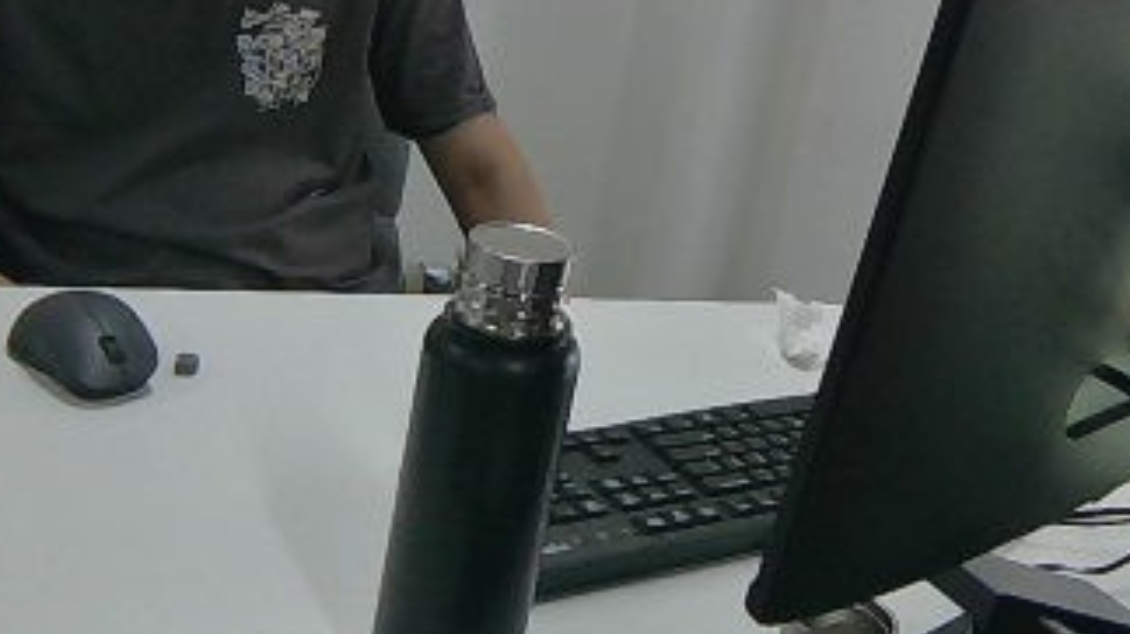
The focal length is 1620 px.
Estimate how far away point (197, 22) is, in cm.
140.0
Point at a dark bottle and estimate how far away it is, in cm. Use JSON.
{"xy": [495, 380], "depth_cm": 69.9}
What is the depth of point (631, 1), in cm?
255.4
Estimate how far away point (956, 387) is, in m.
0.65
